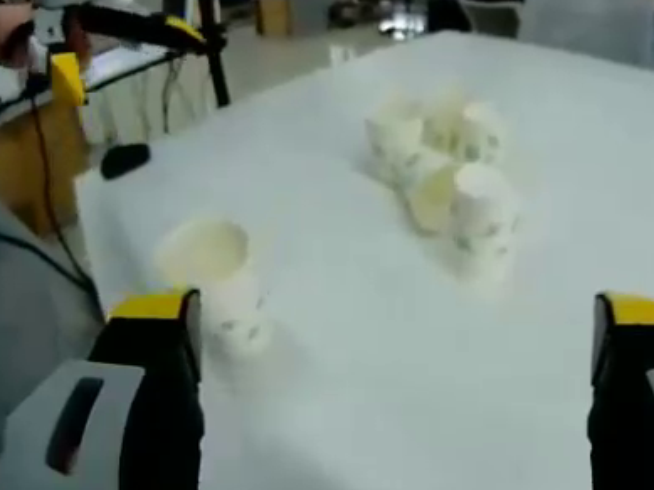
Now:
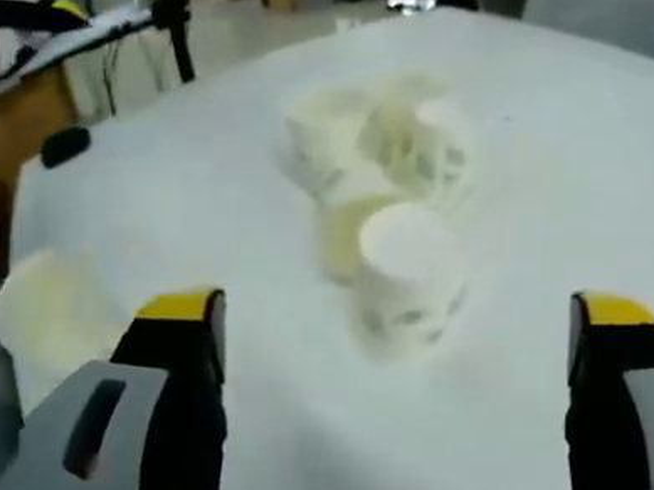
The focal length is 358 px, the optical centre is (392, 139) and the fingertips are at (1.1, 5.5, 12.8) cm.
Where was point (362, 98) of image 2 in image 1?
[420, 105]
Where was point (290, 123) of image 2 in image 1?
[367, 123]
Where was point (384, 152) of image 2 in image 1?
[441, 143]
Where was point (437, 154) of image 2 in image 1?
[481, 141]
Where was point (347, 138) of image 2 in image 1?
[413, 134]
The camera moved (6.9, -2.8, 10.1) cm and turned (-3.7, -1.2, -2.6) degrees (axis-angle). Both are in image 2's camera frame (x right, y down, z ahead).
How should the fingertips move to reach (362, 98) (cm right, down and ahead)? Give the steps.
In image 1: (420, 105)
Lens distortion: small
Corrected for the turn = (420, 105) rotated by (3.7, 1.2, 2.6) degrees = (430, 83)
Shift in x = 430 - 362 = 68 px
Pixels from centre = 430 - 392 = 38 px
Depth = (focal length * move right - pixels from centre * move ahead) / shift = (358 * 6.9 - 38 * 10.1) / 68 = (2470.2 - 383.8) / 68 = 2086.4 / 68 = 30.7 cm
Right of the camera = (x - centre x) * depth / focal length = (362 - 392) * 30.7 / 358 = -2.6 cm
Down from the camera = (y - centre y) * depth / focal length = (98 - 139) * 30.7 / 358 = -3.5 cm
From the fingertips = (right, down, depth) - fingertips = (-2.6, -3.5, 30.7) - (1.1, 5.5, 12.8) = (-3.7, -9.0, 17.9) cm
If I closed now, would that point be between the fingertips? no
